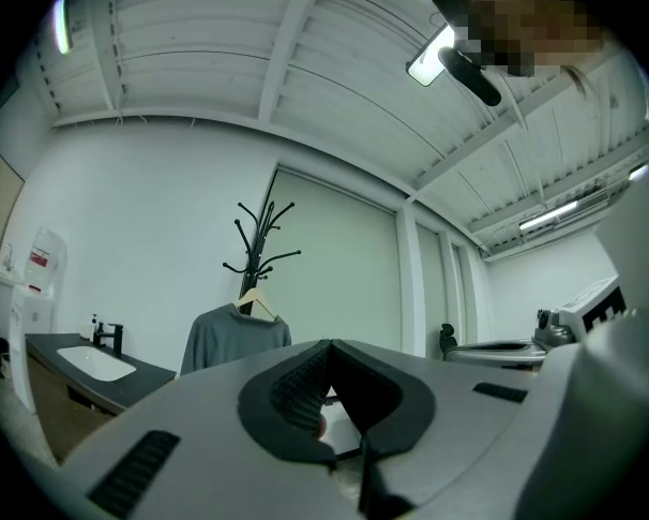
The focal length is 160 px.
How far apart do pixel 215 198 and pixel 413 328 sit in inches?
85.52

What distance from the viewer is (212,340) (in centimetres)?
41.0

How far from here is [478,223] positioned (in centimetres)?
235.0

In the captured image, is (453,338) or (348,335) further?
(453,338)

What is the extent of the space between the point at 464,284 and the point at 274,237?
130.03 inches

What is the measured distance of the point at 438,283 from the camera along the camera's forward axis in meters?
2.070

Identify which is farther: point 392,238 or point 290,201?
point 392,238

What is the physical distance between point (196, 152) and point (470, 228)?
4.293 m

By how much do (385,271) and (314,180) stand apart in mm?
1297

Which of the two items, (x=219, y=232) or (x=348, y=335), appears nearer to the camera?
(x=219, y=232)

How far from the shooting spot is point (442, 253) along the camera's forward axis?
7.567 ft

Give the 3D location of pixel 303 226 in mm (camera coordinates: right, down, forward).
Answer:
(-197, -313, 1492)

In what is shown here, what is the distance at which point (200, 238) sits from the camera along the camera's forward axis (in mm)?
963

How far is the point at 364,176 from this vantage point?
1793 millimetres

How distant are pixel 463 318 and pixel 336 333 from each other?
2469mm

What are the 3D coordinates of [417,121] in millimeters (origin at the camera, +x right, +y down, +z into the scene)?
(927, -1410, 1192)

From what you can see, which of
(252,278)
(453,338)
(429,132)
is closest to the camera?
(252,278)

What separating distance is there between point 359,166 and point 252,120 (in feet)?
3.990

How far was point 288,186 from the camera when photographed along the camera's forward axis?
156.9 cm

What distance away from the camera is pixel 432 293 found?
1944 mm

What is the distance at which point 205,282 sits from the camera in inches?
35.43

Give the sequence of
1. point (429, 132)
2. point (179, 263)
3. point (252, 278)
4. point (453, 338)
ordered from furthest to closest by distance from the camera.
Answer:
point (453, 338)
point (429, 132)
point (179, 263)
point (252, 278)

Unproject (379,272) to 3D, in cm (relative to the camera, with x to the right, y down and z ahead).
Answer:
(60.0, 14.0, 169.2)
